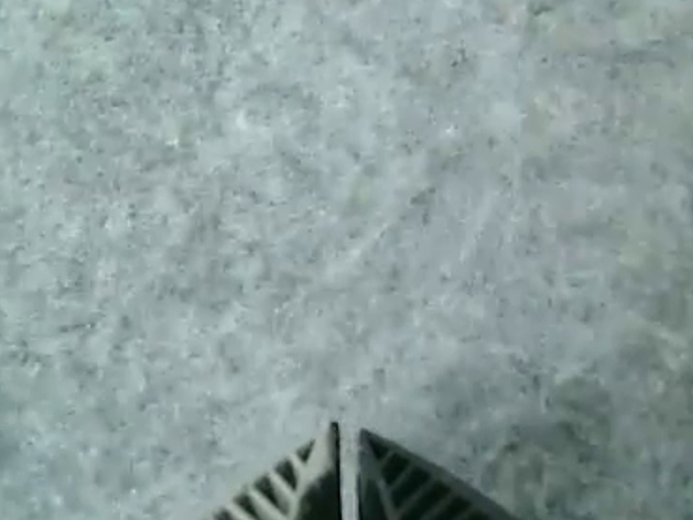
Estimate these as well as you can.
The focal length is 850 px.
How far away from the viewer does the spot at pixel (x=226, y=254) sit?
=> 19.4 centimeters or so.
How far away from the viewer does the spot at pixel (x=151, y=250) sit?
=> 19.8 centimeters or so.
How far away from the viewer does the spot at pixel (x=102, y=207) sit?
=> 20.3 centimeters or so.
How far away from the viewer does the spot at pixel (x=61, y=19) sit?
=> 21.8 centimeters or so.
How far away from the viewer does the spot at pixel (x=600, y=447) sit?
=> 16.3 centimeters or so.
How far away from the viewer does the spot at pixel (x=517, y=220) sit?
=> 18.0 centimeters or so.
